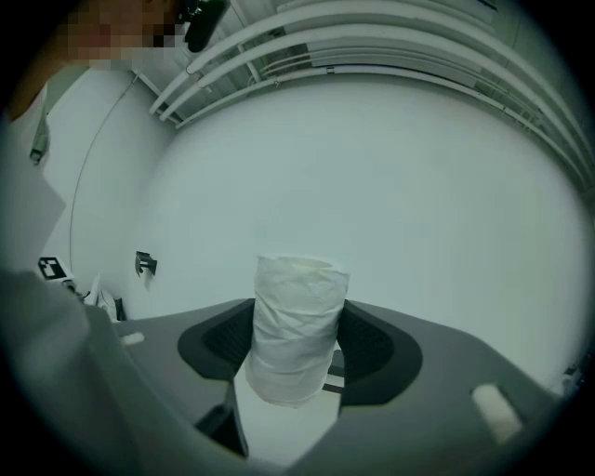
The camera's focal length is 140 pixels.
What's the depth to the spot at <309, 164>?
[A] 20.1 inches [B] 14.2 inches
A
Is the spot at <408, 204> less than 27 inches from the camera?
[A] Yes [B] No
A
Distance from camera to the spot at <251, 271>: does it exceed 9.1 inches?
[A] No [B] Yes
B
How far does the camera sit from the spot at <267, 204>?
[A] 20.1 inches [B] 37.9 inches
A
